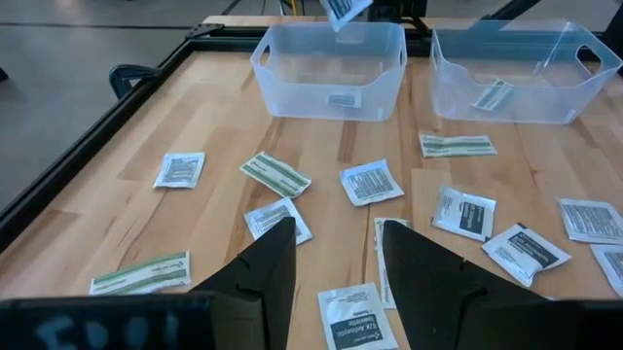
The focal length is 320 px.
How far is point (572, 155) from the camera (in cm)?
36.6
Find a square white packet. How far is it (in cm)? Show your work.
Position in the image: (355, 324)
Endpoints: (324, 326), (386, 315)
Apparent size = √((386 - 324)² + (326 - 315)²) = 63 px
True size ≈ 5.1 cm
Distance = focal length × true size / apparent size = 320 × 5.1 / 63 = 25.9 cm
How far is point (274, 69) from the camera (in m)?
0.48
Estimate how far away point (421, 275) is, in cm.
7.7
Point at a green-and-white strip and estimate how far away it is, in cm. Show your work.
Position in the image: (163, 272)
Endpoints: (90, 288), (188, 267)
Apparent size = √((188 - 90)² + (288 - 267)²) = 100 px
True size ≈ 8.8 cm
Distance = focal length × true size / apparent size = 320 × 8.8 / 100 = 28.2 cm
